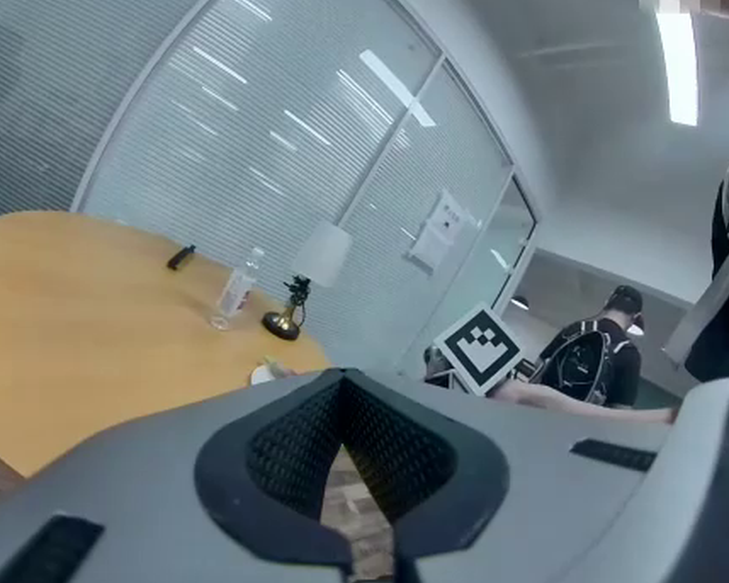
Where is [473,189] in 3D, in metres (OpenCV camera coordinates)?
(0.806, -0.713, 1.709)

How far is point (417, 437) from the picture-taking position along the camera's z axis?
76 millimetres

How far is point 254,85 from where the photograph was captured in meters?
0.79

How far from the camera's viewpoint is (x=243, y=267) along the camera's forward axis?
0.59 metres

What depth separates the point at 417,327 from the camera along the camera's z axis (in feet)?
6.58

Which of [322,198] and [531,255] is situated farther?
[531,255]

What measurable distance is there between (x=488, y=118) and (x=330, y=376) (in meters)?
2.05

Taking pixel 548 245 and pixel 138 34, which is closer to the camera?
pixel 138 34

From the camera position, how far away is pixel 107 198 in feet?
2.23

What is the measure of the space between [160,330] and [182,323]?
72mm

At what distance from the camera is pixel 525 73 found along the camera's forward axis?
1.48 meters

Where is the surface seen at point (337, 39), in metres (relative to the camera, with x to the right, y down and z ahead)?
(-0.100, -1.162, 0.843)

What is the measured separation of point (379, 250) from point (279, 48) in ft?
3.82

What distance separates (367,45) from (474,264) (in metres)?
1.81

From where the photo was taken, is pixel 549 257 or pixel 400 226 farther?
pixel 549 257

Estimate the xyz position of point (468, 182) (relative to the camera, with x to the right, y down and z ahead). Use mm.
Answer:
(748, -741, 1653)

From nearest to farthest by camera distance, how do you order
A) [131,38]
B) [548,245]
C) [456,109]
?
1. [131,38]
2. [456,109]
3. [548,245]

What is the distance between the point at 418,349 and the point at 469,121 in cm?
177.5

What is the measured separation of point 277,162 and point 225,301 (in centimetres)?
71.2

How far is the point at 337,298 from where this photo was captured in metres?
1.48

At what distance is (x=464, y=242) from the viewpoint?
1.88 metres

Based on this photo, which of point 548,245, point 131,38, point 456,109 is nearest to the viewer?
point 131,38

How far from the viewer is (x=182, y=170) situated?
803mm
